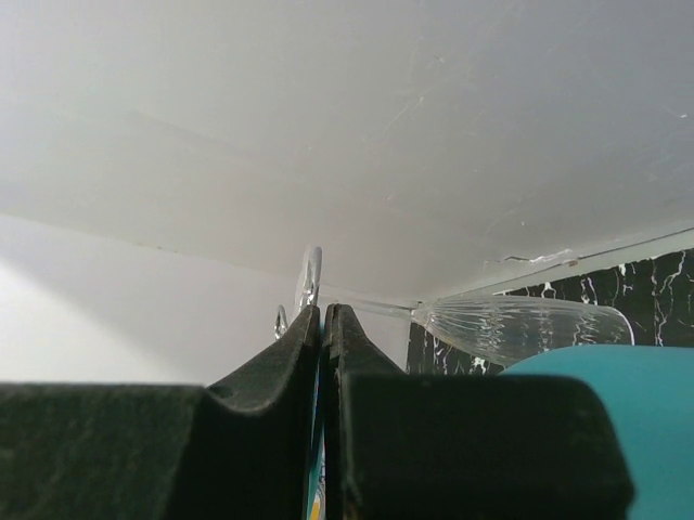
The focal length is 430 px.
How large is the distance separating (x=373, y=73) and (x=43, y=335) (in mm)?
698

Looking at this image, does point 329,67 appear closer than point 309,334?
No

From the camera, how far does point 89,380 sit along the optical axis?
0.704 meters

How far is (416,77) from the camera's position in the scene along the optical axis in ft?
0.969

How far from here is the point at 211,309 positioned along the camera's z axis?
2.592 ft

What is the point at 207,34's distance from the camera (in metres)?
0.289

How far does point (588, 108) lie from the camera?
29.3 cm

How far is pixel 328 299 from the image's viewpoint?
2.841 ft

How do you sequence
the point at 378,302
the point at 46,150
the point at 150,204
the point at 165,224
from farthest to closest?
the point at 378,302
the point at 165,224
the point at 150,204
the point at 46,150

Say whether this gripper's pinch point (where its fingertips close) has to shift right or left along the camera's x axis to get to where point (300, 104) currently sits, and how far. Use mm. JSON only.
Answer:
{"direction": "left", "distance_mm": 30}

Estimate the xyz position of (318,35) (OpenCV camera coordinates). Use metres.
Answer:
(-0.019, -0.148, 0.274)

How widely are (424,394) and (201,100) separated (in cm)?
38.3

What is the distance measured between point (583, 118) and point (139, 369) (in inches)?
29.08

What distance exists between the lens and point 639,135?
0.306 m

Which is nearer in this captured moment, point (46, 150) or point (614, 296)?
point (614, 296)

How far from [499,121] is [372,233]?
27.7 cm

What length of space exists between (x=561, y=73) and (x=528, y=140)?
0.235 ft

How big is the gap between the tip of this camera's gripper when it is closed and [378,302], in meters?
0.762

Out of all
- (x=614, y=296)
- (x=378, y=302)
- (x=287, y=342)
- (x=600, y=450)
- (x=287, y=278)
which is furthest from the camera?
(x=378, y=302)

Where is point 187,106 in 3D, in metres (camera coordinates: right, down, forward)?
(-0.141, -0.138, 0.373)

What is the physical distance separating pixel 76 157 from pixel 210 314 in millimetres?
374

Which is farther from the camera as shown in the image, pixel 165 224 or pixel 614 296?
pixel 165 224

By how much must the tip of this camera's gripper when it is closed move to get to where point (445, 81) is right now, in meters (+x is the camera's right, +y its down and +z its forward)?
(0.075, -0.143, 0.145)

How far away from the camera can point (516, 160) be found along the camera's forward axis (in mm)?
365

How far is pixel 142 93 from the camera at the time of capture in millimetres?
363

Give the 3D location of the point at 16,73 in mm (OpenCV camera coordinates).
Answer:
(-281, -162, 359)

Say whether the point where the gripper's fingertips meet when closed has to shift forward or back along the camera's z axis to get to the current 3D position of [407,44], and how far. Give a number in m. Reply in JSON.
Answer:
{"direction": "forward", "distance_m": 0.121}
